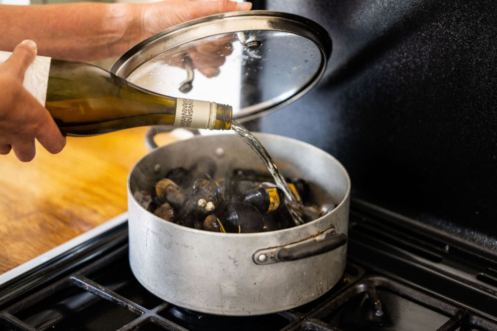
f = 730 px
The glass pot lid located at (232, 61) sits 34.9 in from the camera.
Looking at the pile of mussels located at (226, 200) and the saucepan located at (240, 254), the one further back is the pile of mussels.
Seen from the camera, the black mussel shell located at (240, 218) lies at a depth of 32.4 in.
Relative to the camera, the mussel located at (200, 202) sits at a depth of 33.4 in.
